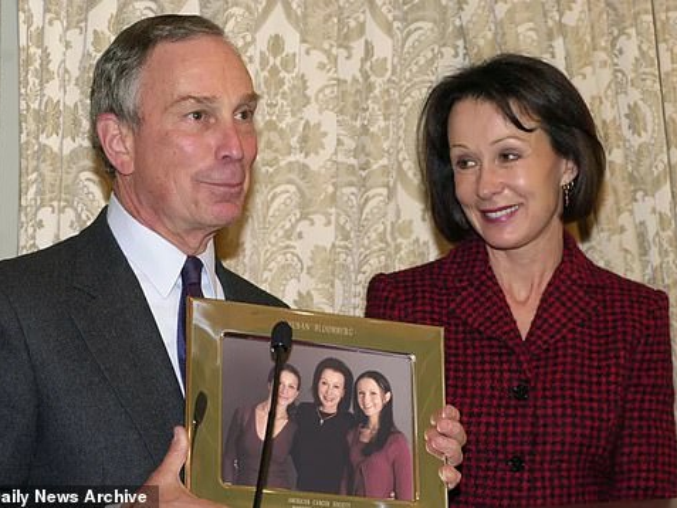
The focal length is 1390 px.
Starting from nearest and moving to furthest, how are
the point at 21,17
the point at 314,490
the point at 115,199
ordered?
the point at 314,490
the point at 115,199
the point at 21,17

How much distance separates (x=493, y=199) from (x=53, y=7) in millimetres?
1280

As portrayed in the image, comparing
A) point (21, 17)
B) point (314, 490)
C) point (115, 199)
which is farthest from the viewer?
point (21, 17)

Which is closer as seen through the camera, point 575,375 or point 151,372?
point 151,372

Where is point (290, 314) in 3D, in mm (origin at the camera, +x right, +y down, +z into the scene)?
(-89, 111, 2570)

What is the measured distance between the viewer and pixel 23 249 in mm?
3668

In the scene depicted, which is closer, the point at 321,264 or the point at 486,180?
the point at 486,180

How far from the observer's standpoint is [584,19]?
436 centimetres

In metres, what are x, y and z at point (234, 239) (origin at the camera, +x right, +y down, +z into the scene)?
(-0.30, -0.04, 3.97)

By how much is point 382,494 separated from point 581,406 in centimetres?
91

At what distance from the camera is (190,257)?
9.61 ft

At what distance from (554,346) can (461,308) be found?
0.24m

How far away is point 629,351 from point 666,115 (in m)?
1.33

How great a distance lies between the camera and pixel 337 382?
2.60 meters

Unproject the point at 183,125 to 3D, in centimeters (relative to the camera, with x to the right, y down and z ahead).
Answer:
(-32, -27, 289)

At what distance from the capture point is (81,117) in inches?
148

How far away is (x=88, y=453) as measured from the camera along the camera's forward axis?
2.59m

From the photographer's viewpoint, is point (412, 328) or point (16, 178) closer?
point (412, 328)

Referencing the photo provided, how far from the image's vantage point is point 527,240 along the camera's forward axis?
3.44 meters

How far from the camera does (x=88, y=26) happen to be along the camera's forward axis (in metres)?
3.75

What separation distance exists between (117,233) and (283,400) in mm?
621

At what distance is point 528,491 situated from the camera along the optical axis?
10.7ft

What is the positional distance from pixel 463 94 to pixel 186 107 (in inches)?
36.4
